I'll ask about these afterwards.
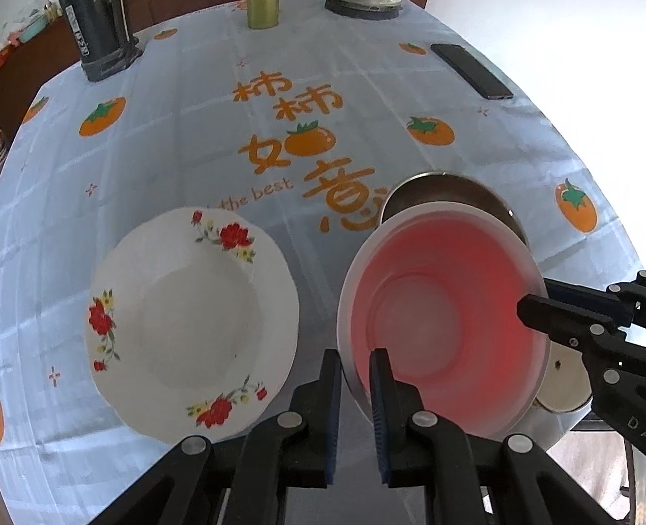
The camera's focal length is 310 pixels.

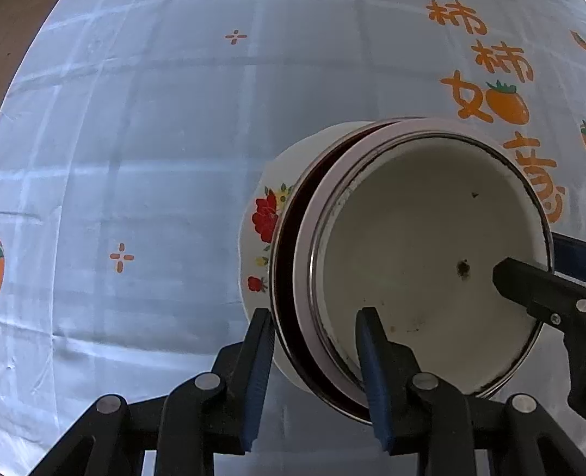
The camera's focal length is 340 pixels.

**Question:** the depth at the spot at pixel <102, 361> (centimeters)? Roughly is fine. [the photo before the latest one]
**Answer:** 19 centimetres.

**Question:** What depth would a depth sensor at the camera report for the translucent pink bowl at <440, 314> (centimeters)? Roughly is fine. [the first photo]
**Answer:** 18 centimetres.

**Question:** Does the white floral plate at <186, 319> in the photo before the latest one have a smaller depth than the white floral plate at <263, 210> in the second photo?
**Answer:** No.

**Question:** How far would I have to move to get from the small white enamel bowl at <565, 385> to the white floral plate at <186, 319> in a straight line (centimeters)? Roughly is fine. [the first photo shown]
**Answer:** 34 centimetres.

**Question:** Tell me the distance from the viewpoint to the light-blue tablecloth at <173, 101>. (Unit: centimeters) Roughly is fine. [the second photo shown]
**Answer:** 25 centimetres.

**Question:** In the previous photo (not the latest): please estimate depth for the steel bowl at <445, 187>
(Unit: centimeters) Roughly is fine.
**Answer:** 24 centimetres.

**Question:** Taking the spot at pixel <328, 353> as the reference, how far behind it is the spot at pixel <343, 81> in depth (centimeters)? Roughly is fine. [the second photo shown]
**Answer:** 15 centimetres.

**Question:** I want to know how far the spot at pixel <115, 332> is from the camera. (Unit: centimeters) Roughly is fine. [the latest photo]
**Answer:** 21 centimetres.

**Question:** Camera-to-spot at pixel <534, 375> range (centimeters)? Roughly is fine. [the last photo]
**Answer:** 21 centimetres.

